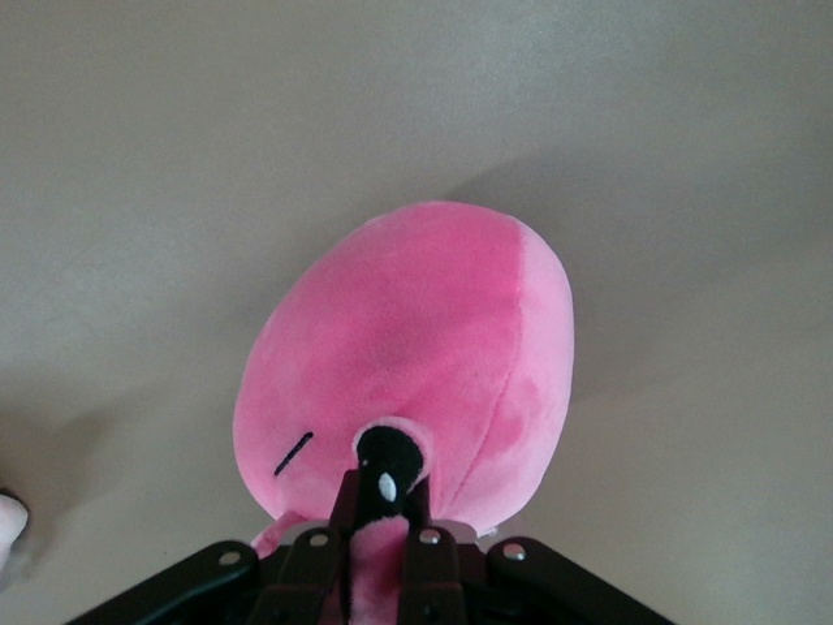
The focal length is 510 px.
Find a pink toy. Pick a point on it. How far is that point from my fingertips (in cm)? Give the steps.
Where the fingertips would meet: at (386, 498), depth ~ 16.4 cm
Pink toy: at (414, 357), depth ~ 16.1 cm
Ahead = object depth - fingertip depth = 16.1 - 16.4 = -0.3 cm
Right of the fingertips ~ 0.9 cm
Down from the fingertips ~ -4.6 cm
Distance = sqrt(ahead**2 + right**2 + down**2) = sqrt((-0.3)**2 + 0.9**2 + (-4.6)**2) = 4.7 cm
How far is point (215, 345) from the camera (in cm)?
34.1
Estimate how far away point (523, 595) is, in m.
0.101
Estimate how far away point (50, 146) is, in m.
0.306
